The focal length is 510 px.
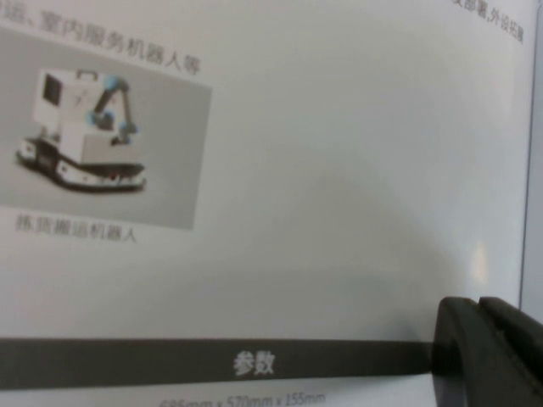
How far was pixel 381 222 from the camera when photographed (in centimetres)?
11.6

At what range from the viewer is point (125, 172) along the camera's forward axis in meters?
0.091

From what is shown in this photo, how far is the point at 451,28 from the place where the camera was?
0.503 ft

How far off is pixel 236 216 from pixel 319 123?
0.048 metres

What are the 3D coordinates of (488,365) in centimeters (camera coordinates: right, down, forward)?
(3.6, 2.5, 8.4)

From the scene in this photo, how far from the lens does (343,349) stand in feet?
0.363

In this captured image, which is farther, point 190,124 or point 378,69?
point 378,69

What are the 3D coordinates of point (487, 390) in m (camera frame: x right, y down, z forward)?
(0.033, 0.027, 0.077)

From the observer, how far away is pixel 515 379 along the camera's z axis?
0.261 feet

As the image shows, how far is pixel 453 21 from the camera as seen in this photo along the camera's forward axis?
154mm

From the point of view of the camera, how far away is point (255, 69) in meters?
0.102

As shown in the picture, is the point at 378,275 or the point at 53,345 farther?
the point at 378,275

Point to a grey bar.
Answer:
(213, 360)

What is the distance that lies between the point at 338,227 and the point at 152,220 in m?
0.040

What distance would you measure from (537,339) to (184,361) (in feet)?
0.205

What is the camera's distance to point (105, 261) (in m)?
0.087

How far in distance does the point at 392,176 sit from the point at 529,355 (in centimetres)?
6.5
